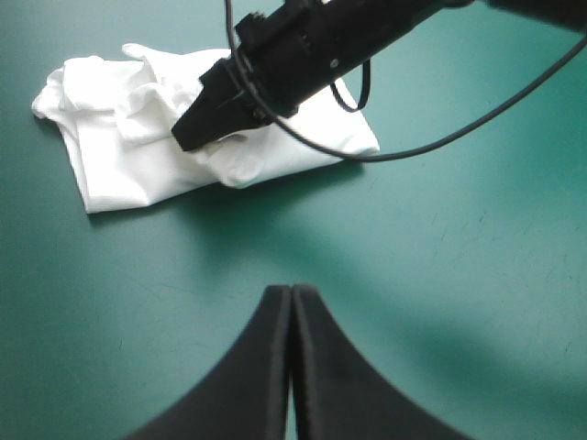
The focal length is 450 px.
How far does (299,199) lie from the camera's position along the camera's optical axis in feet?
1.384

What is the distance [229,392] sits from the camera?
0.230 feet

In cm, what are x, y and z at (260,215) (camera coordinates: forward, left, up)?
(40.4, 2.6, -1.6)

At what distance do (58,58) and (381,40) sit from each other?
1.083ft

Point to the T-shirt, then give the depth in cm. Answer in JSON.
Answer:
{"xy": [119, 155], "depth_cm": 40.7}

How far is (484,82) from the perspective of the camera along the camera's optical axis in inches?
22.61

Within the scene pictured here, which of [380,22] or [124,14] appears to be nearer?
[380,22]

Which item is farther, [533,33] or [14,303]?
[533,33]

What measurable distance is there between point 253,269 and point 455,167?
0.826 feet

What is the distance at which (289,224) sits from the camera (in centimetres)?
40.5

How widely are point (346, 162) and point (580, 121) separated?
33.2cm

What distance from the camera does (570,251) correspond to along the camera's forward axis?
1.494 feet

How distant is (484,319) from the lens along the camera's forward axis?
0.394 meters

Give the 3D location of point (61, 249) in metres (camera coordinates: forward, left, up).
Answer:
(0.352, 0.175, -0.040)

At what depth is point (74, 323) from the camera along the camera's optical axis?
0.325 meters

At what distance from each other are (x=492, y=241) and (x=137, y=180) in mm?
338

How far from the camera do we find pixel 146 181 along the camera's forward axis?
0.396m
